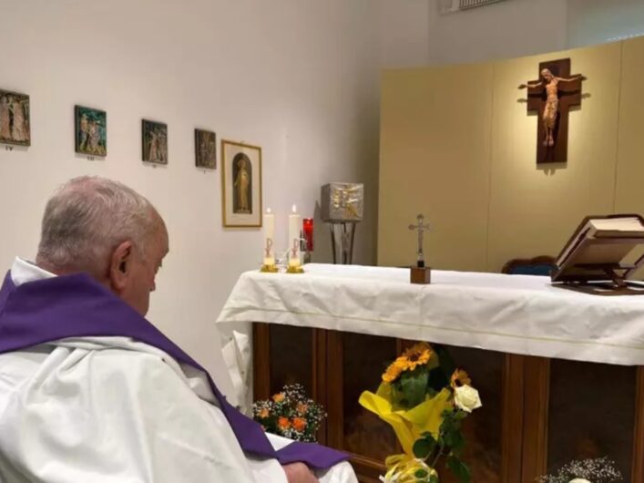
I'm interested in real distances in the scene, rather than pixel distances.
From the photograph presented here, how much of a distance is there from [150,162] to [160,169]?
0.09 meters

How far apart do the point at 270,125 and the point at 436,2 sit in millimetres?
2569

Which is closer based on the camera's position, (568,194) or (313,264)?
(313,264)

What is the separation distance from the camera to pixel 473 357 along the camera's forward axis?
2019 millimetres

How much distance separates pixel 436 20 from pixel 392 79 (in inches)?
47.3

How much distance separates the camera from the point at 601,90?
382 cm

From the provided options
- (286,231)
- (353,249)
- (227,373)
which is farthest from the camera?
(353,249)

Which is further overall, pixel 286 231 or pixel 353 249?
pixel 353 249

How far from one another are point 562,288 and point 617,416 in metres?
0.47

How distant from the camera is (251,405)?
2.55 m

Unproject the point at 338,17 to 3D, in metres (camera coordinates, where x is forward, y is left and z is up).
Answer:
(4.69, -0.15, 2.02)

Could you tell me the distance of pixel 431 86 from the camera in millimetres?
4471

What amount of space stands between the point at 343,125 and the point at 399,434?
11.4 ft

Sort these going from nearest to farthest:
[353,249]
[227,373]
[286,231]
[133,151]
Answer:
[133,151] < [227,373] < [286,231] < [353,249]

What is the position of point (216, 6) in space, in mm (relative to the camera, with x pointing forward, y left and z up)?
(3330, 678, 1504)

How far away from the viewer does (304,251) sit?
3092 millimetres

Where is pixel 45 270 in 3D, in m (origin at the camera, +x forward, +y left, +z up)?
(1.09, 0.58, -0.06)

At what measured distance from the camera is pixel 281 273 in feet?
8.02

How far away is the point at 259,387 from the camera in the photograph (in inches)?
99.1

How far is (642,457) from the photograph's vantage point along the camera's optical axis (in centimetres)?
169

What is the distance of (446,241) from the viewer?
4.48 metres

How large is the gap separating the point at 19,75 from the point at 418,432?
7.20 ft

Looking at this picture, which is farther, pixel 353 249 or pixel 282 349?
pixel 353 249
